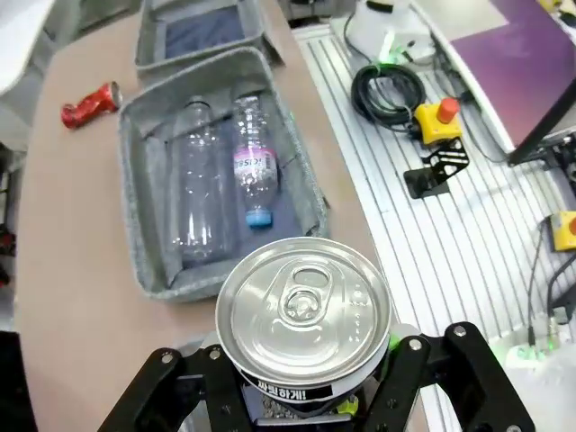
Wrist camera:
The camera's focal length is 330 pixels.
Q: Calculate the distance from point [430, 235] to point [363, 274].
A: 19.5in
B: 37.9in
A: A
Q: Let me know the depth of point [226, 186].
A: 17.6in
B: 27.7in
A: A
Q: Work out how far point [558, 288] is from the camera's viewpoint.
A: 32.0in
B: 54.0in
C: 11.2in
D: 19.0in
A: D
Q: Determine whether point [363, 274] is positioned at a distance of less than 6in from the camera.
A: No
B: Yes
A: B
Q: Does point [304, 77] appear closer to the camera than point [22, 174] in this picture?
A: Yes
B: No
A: A
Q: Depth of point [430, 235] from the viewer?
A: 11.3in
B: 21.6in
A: B
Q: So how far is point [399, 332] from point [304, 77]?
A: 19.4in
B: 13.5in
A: A
